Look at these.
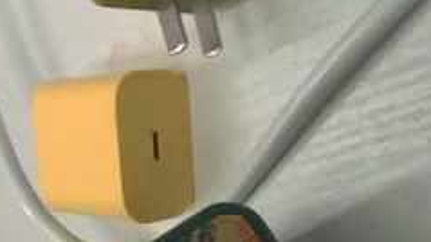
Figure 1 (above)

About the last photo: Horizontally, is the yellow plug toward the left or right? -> Left
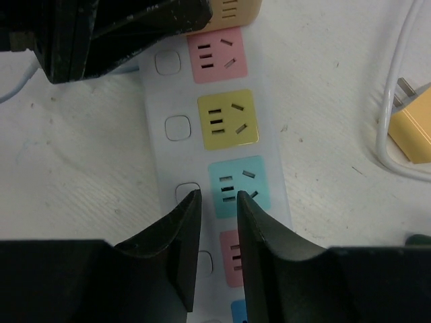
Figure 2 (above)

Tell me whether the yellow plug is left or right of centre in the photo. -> Right
